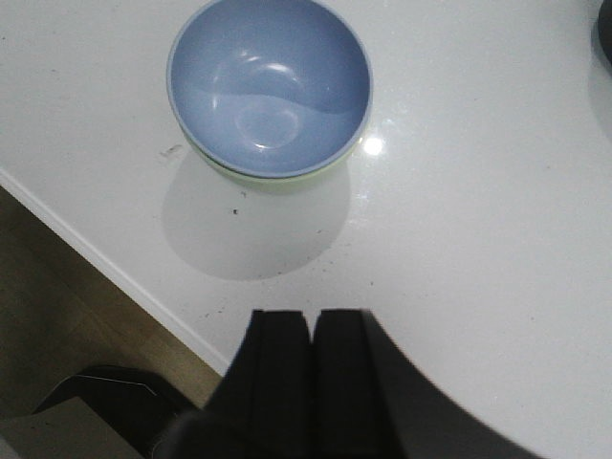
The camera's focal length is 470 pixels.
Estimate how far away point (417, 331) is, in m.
0.319
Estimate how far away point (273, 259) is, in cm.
33.9
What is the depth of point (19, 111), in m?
0.387
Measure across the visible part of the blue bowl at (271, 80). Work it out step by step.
Physical size ~ 13.4 cm
Edge pixels: (167, 89), (370, 89)
Size in pixels = 370 - 167 = 203 px
